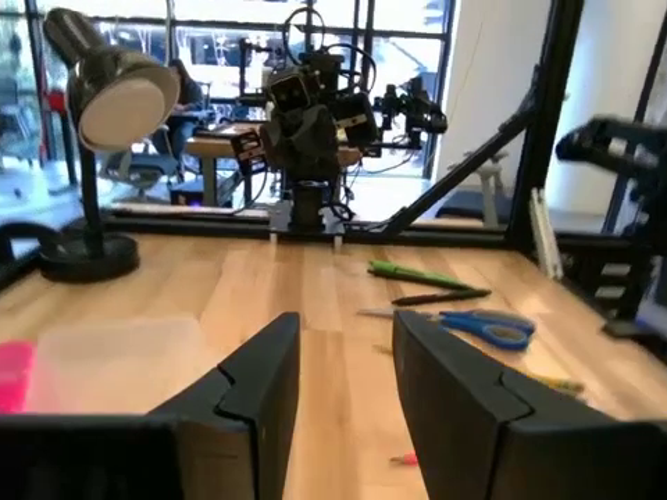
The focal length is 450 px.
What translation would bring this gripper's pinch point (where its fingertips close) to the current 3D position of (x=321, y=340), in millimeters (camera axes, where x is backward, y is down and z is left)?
(-355, 74, 16)

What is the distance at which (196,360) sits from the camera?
1.310 feet

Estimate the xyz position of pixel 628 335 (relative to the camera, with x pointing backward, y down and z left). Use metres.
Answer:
(-0.515, 0.095, -0.327)

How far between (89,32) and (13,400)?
387mm

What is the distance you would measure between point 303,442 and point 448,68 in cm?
393.8

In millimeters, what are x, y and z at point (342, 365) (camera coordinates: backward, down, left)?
(-427, 110, -8)

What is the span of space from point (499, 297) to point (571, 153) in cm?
50.5

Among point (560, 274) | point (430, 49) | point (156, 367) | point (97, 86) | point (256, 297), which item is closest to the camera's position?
point (156, 367)

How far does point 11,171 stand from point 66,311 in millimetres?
4691

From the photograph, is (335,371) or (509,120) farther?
(509,120)

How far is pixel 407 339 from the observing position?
92 mm

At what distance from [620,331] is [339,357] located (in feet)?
1.072

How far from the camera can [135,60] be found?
462 millimetres

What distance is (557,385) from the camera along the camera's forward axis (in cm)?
42.0

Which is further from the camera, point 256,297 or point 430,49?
point 430,49

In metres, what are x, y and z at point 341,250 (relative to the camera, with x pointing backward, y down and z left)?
(-0.732, 0.001, -0.011)

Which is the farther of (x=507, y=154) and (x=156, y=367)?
(x=507, y=154)

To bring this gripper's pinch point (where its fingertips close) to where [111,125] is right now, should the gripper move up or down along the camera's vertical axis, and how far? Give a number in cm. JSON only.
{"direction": "up", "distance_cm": 15.7}

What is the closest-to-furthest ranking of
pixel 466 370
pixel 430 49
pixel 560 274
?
1. pixel 466 370
2. pixel 560 274
3. pixel 430 49

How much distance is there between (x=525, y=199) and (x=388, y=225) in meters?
0.230

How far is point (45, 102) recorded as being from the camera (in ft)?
13.141

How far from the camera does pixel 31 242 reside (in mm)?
626

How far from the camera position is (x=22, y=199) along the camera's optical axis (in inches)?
137.01

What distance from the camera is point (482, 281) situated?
0.651 metres

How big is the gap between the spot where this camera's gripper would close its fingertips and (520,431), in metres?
0.057

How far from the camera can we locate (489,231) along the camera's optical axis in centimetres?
81.9

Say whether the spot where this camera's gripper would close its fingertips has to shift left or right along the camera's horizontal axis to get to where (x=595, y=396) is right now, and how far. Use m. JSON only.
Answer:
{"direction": "right", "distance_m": 0.230}
